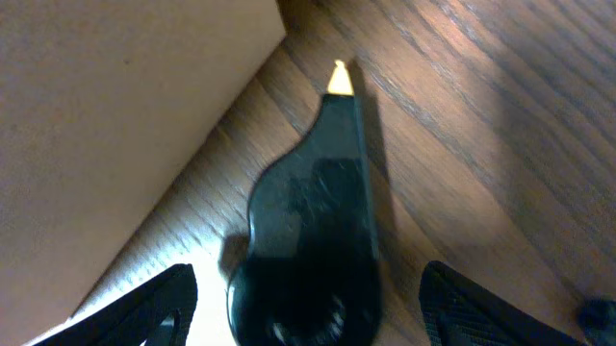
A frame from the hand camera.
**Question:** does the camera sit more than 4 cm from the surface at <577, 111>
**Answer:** yep

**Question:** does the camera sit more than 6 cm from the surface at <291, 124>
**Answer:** yep

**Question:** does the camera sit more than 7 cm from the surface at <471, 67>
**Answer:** yep

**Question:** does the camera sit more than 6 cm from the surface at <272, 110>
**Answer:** yep

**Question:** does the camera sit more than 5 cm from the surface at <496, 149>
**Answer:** yep

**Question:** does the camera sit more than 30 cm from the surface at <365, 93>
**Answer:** nope

